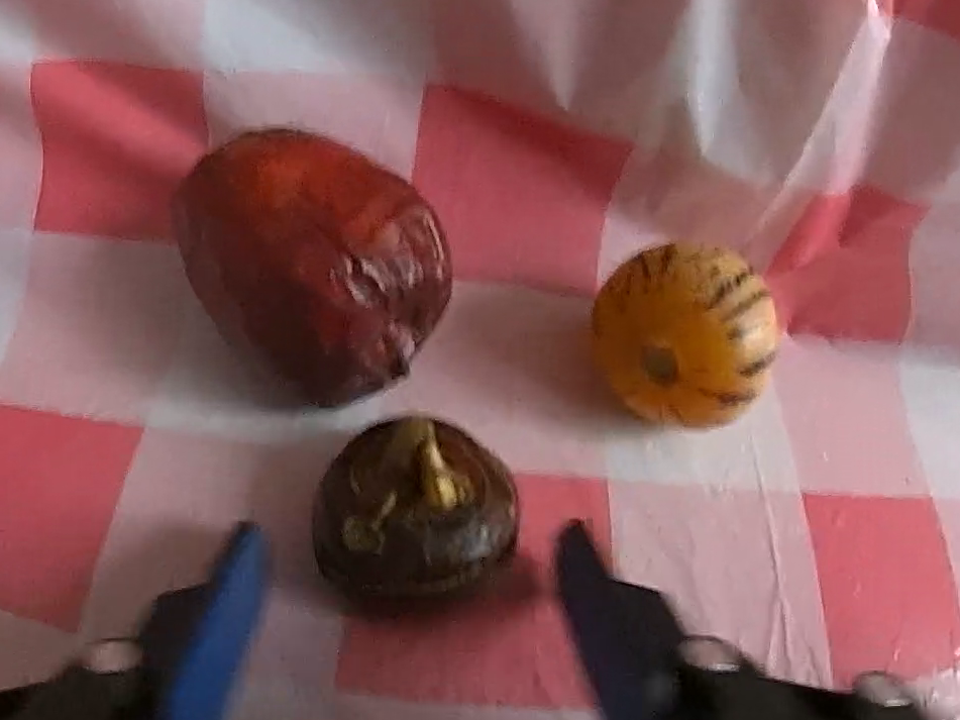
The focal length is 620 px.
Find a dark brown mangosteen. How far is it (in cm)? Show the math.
Pixel: (417, 516)
Edges: (313, 520), (517, 496)
Size in pixels = sqrt((517 - 313)**2 + (520 - 496)**2) = 205 px
Actual size ~ 3.9 cm
Distance = focal length * actual size / size in pixels = 620 * 3.9 / 205 = 11.8 cm
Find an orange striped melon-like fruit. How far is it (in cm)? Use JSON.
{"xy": [686, 336], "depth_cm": 12.5}
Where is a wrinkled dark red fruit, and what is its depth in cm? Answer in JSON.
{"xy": [316, 284], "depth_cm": 12.0}
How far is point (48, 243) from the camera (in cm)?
16.2
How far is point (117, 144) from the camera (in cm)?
15.2
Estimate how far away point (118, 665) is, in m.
0.072
